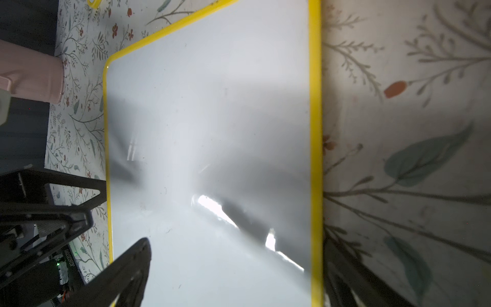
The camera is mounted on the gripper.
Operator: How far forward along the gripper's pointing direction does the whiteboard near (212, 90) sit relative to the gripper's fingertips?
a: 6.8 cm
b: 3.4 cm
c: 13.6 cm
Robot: a
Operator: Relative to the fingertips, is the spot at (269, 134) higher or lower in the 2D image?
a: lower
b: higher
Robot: b
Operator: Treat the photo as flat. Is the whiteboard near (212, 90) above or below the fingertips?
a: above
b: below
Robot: a
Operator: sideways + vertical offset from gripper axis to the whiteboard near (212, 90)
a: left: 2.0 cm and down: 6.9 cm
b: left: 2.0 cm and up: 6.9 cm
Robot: b
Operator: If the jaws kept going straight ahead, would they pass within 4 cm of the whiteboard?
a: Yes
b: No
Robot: b
